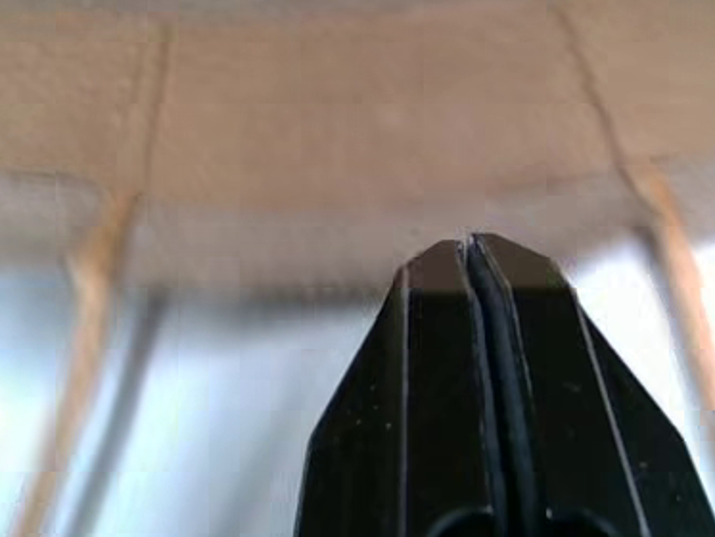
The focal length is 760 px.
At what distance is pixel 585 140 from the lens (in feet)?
0.40

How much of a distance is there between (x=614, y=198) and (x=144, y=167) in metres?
0.07

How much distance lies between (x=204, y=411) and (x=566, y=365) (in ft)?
0.20

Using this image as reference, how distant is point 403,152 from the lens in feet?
0.41

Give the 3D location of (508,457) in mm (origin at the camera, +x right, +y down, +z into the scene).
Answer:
(13, 16, 63)

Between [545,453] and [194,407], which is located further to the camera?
[194,407]

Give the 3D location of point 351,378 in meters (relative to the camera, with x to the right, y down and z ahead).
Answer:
(0.000, 0.010, 0.069)

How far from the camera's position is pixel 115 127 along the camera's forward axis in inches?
5.04

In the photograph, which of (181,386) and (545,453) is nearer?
(545,453)

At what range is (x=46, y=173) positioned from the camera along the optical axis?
12.4 cm

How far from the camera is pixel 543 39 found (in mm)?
133

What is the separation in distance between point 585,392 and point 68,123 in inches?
3.89

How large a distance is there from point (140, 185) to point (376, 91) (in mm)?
43

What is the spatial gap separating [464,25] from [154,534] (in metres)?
0.10

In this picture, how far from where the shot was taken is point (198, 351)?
115 mm

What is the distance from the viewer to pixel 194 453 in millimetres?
111

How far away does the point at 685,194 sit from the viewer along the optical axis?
114mm

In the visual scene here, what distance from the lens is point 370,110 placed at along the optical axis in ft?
0.43

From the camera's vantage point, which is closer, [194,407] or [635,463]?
[635,463]

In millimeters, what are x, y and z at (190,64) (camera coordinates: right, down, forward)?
(-30, -37, 136)

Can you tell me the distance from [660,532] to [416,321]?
0.03m
